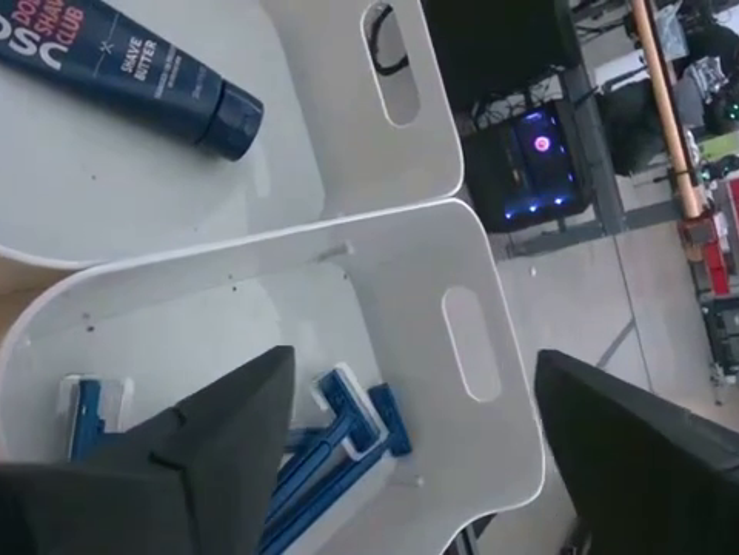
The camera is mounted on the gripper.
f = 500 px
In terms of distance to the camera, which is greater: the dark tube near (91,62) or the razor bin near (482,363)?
The razor bin
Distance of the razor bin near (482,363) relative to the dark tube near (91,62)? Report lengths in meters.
~0.200 metres
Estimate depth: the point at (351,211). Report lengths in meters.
~0.245 metres
